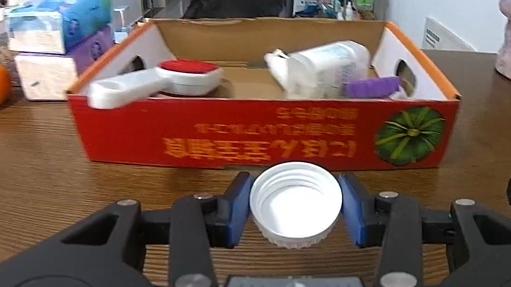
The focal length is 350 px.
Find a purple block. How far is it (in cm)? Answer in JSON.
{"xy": [374, 87], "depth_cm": 33.4}
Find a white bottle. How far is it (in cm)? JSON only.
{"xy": [327, 68], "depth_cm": 34.7}
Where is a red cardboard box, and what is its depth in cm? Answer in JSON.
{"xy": [262, 134], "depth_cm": 26.8}
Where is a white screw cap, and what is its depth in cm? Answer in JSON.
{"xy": [295, 205], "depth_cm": 13.7}
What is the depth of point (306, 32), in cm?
46.5
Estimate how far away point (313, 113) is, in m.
0.26
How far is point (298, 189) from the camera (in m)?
0.14
